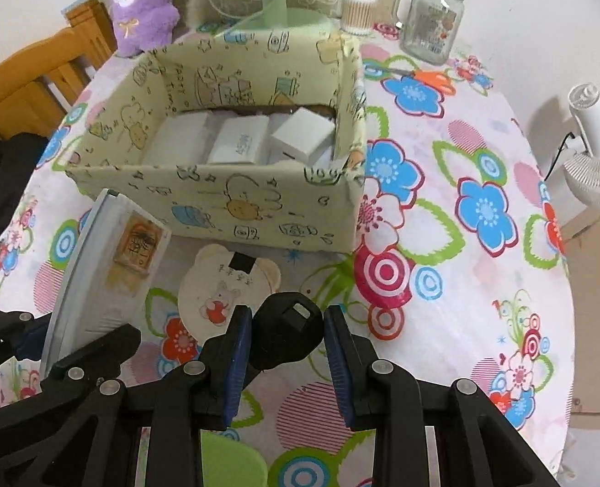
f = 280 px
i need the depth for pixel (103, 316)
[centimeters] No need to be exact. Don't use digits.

Ten centimetres

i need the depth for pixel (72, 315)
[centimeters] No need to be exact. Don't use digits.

Eight centimetres

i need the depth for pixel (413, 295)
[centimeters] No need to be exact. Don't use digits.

Twenty centimetres

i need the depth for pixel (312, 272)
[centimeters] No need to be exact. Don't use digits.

Twenty-one centimetres

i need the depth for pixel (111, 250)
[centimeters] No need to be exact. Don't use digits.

Ten centimetres

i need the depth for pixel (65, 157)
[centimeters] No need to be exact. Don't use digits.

Twenty-seven centimetres

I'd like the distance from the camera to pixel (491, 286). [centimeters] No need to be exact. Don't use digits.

Twenty centimetres

